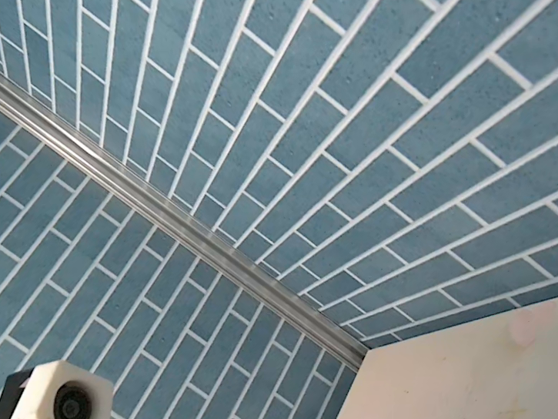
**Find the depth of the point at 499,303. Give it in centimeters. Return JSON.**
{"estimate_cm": 58.8}

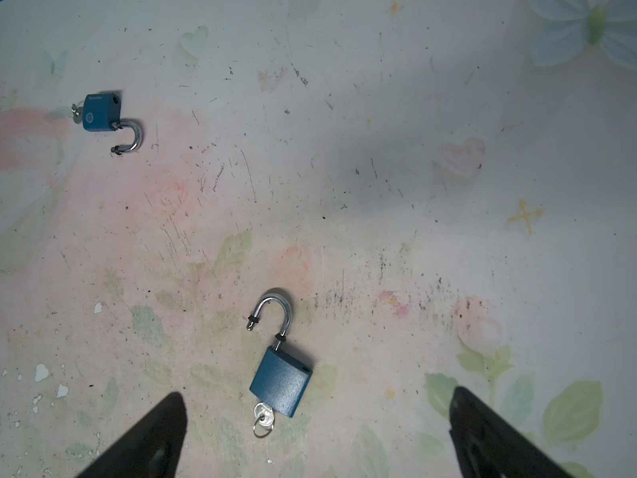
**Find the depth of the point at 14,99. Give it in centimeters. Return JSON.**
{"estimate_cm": 34.1}

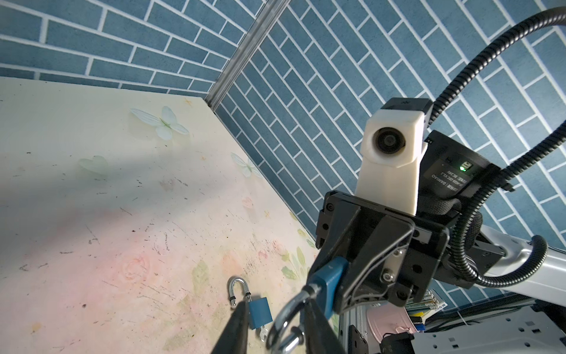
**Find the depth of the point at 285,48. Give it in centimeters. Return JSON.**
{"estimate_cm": 56.6}

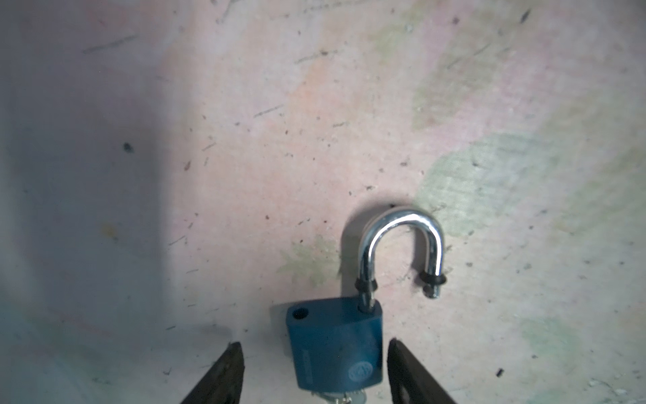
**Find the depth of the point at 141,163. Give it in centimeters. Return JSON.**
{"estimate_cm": 8.0}

